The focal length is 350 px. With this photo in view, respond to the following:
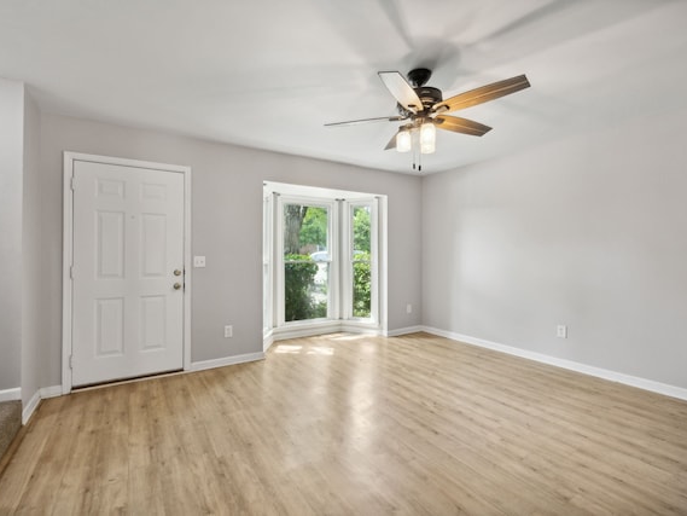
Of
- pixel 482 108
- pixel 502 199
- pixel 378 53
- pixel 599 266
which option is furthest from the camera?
pixel 502 199

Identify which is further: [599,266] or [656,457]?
[599,266]

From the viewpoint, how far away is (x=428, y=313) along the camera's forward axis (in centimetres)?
544

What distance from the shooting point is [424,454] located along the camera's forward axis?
7.04 feet

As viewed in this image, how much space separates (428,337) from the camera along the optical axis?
5.09 meters

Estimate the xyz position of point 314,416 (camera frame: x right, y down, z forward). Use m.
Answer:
(-0.22, 1.20, 2.64)

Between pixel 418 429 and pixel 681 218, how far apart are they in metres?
2.84

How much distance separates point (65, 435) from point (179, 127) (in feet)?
8.77

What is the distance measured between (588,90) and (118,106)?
145 inches

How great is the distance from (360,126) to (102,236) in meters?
2.60

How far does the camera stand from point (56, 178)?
296 cm

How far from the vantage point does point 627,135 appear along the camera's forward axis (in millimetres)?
3345

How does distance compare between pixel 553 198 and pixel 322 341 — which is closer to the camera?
pixel 553 198

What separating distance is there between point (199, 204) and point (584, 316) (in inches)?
163

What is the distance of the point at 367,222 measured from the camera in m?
5.42

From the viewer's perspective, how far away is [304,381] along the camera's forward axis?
11.0 ft

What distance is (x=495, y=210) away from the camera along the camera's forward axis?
4.49m

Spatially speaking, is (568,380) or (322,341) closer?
(568,380)

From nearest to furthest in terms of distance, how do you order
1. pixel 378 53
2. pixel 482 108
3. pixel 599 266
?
pixel 378 53
pixel 482 108
pixel 599 266

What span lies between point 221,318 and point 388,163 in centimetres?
287

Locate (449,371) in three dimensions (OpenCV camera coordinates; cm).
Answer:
(109, 118, 367)

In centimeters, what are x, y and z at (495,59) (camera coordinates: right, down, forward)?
(95, -124, 223)

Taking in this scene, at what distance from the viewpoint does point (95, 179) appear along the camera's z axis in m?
3.11
